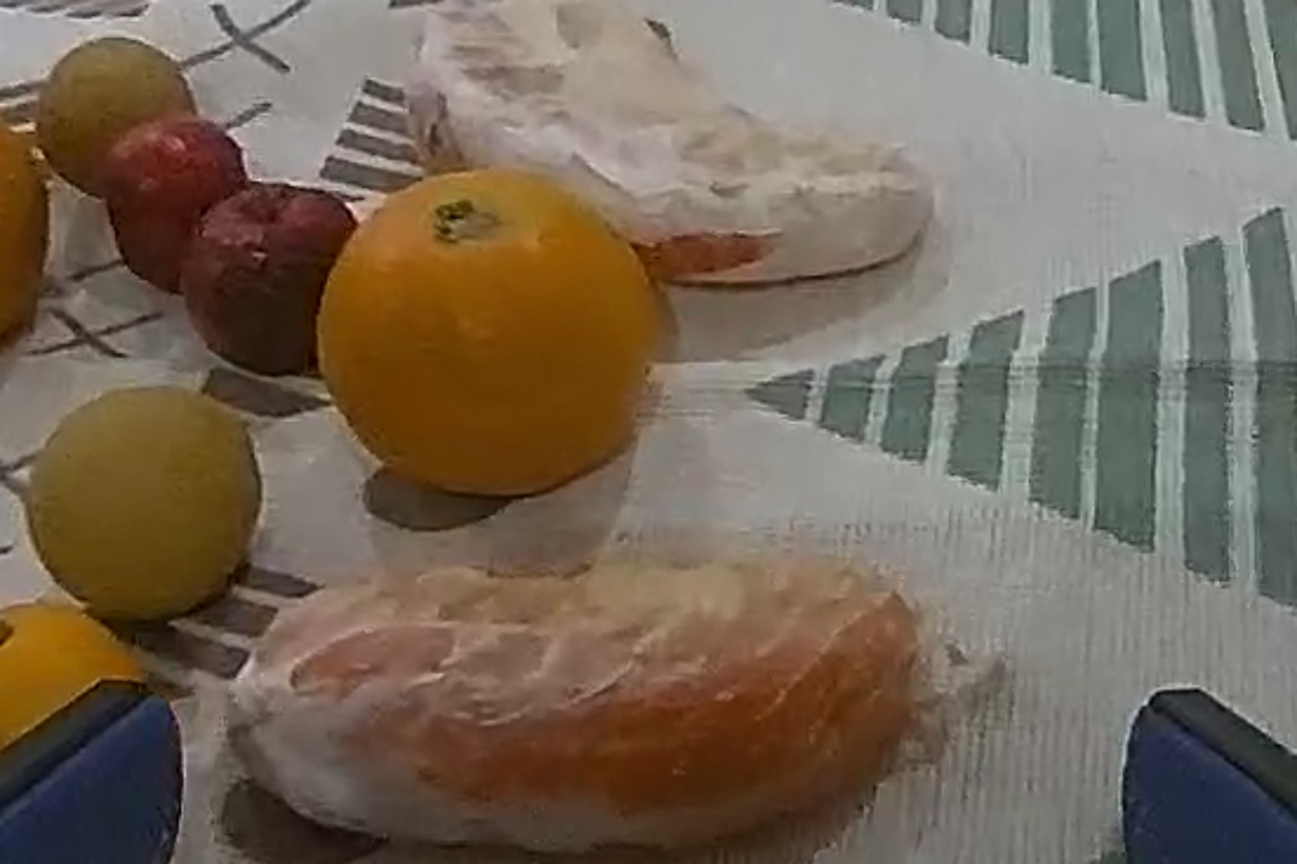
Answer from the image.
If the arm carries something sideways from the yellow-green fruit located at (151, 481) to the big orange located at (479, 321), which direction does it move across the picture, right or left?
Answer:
Right.
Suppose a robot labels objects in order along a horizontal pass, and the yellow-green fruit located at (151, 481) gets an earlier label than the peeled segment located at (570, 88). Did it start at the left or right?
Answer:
Left.
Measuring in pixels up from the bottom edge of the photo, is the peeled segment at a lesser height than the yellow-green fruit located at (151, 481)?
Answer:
No.
